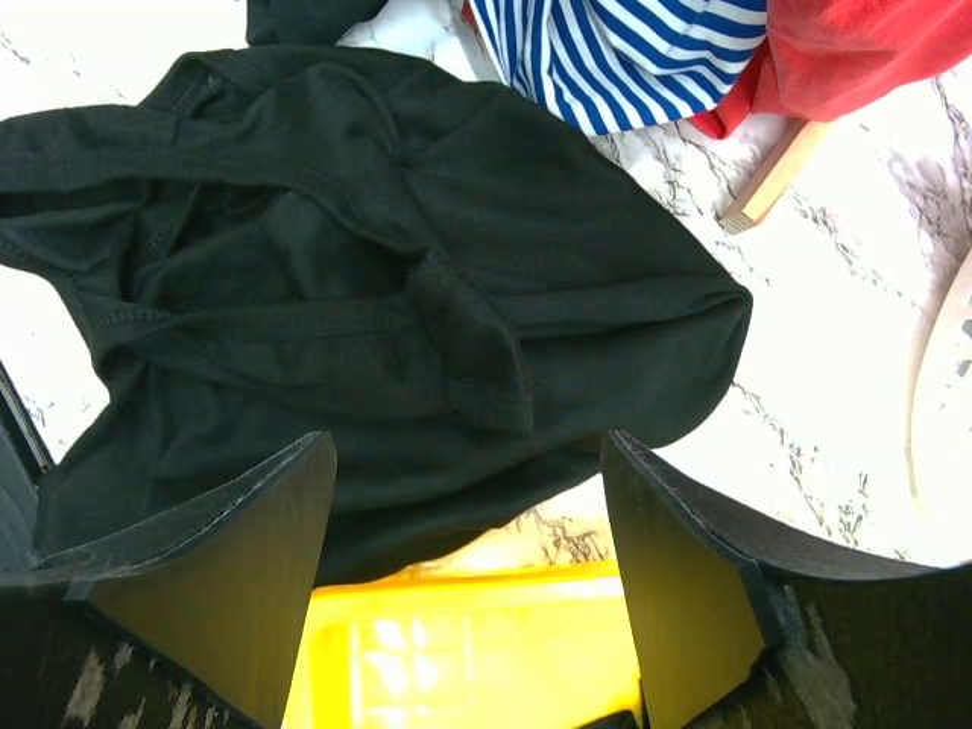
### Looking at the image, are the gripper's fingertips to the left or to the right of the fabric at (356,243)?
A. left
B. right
B

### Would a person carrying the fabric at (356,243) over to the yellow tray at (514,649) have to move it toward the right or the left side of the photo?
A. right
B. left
A

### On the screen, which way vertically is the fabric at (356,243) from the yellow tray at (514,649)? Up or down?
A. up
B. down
A

